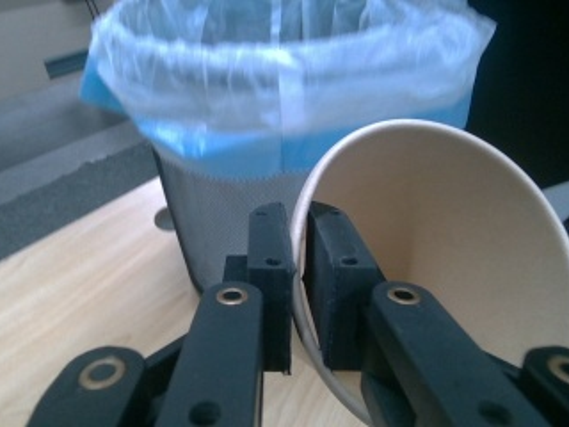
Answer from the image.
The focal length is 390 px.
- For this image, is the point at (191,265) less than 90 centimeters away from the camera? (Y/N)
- Y
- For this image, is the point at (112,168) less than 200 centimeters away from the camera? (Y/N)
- Y
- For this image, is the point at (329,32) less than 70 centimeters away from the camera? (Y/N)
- Y
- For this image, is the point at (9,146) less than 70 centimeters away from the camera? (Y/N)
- N
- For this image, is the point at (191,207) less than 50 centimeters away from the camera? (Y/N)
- Y
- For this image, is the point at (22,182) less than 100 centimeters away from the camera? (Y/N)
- N
